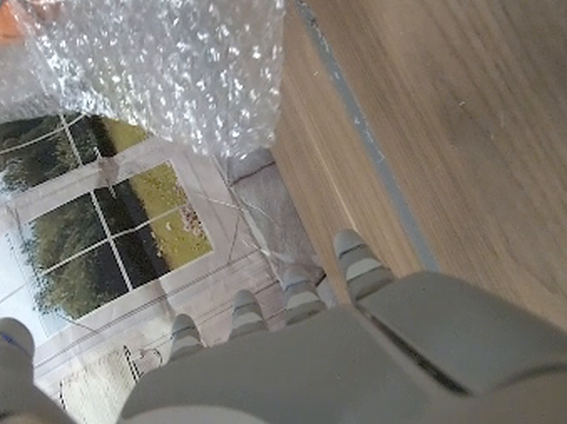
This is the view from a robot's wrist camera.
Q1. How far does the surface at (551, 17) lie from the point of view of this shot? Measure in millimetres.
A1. Approximately 167 mm

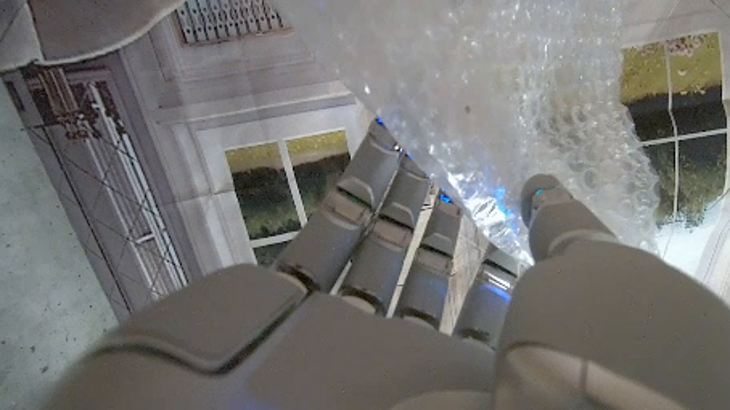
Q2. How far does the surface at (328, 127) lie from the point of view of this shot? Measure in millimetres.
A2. Approximately 515 mm

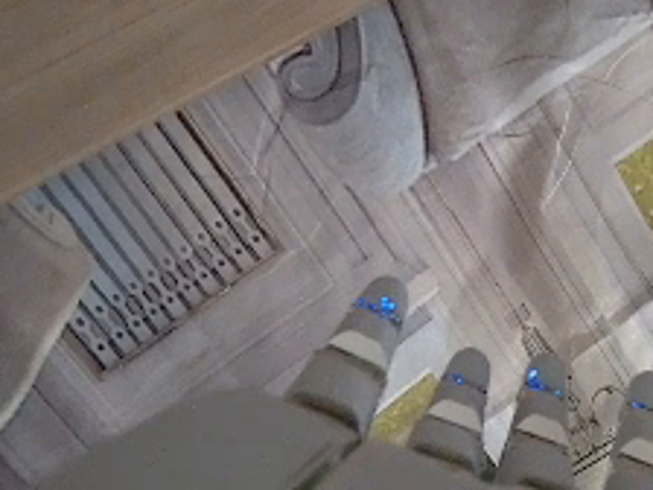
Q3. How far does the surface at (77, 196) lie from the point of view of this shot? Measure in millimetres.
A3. Approximately 494 mm

